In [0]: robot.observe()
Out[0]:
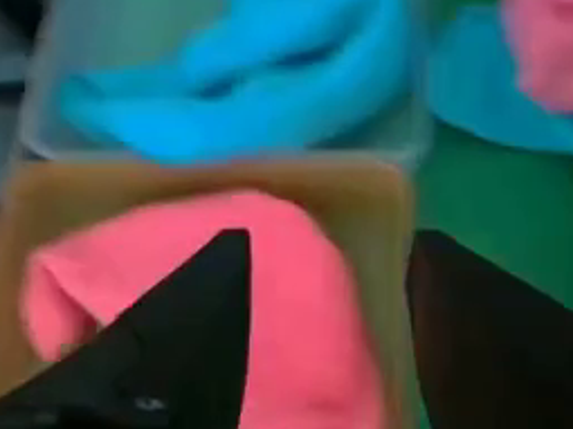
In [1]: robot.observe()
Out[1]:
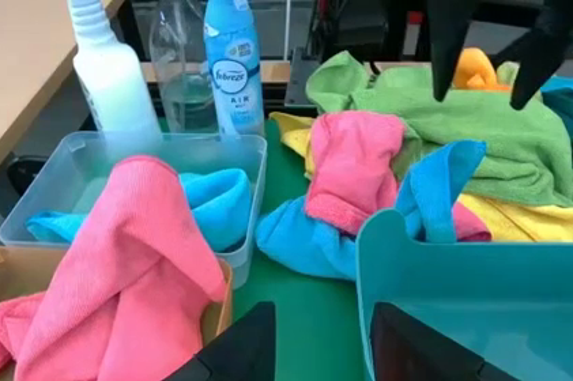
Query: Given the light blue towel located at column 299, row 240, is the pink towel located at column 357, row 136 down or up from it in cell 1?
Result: up
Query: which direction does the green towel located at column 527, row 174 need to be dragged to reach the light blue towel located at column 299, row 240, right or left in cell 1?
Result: left
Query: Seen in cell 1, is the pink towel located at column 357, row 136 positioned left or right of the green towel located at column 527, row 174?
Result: left
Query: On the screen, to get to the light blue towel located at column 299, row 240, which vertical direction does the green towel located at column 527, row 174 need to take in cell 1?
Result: down
